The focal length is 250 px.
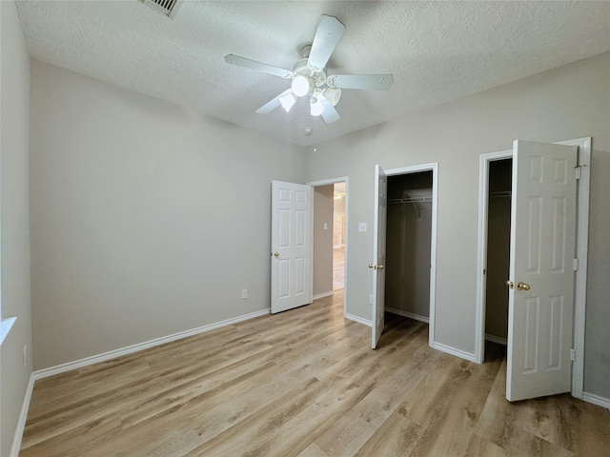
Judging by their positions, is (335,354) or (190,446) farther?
(335,354)

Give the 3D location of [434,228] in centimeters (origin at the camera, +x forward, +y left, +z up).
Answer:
(282, -148, -1)

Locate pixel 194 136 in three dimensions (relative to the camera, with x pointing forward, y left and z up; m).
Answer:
(3.02, 1.34, 1.12)

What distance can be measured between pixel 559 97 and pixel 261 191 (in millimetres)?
3278

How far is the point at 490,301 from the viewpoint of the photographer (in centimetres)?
307

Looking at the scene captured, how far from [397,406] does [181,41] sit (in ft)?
10.5

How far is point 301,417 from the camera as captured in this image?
1.77m

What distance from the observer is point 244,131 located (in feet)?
11.4

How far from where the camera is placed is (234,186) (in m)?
3.42

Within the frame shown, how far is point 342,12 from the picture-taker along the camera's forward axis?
158cm

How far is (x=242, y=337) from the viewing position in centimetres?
298

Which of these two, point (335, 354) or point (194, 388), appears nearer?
point (194, 388)

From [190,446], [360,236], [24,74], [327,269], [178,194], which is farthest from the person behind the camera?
[327,269]

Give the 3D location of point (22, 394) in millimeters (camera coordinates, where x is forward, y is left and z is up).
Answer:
(1718, 1966, -1157)

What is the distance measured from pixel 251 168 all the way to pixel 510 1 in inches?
116

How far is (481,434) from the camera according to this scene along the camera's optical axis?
5.40ft

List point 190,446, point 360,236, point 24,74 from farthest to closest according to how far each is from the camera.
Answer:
point 360,236 → point 24,74 → point 190,446

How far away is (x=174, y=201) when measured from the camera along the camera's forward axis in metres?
2.88

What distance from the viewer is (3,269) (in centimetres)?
131

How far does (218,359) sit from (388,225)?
3056 millimetres

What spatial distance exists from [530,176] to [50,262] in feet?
13.3

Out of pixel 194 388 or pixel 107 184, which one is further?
pixel 107 184

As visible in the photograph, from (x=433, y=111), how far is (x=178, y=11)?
101 inches
